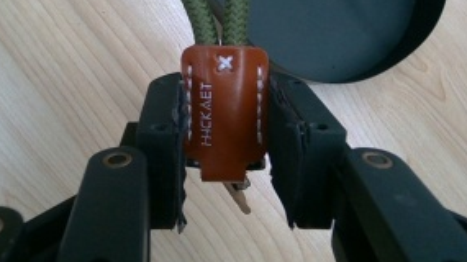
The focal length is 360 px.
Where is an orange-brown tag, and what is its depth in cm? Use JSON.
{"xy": [225, 71], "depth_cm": 9.4}
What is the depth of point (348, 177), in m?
0.069
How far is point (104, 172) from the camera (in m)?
0.066
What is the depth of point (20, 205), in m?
0.234
